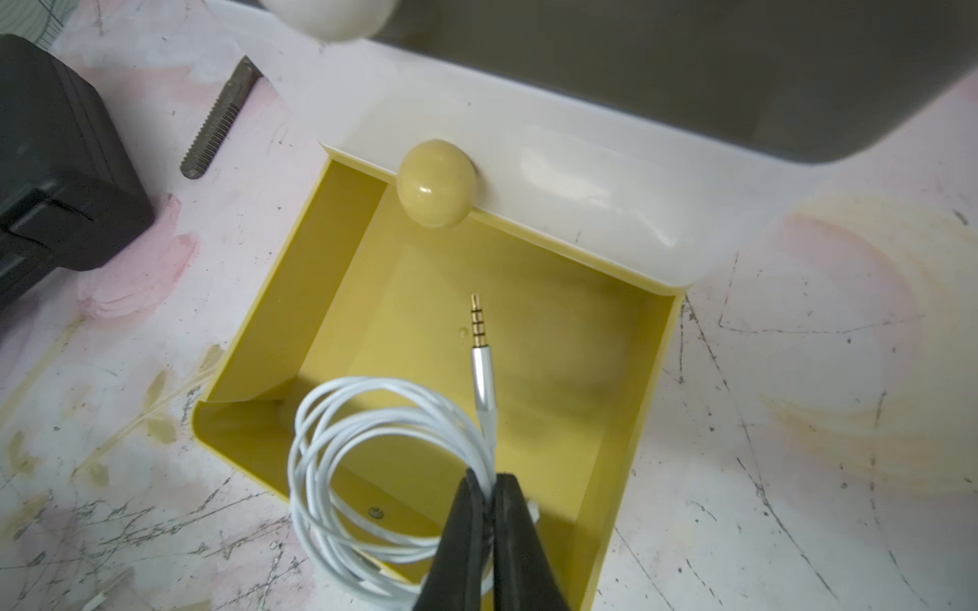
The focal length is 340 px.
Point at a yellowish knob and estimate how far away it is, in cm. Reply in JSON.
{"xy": [436, 174], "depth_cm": 11.3}
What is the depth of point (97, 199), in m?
0.243
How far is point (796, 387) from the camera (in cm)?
18.4
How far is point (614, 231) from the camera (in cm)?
11.7
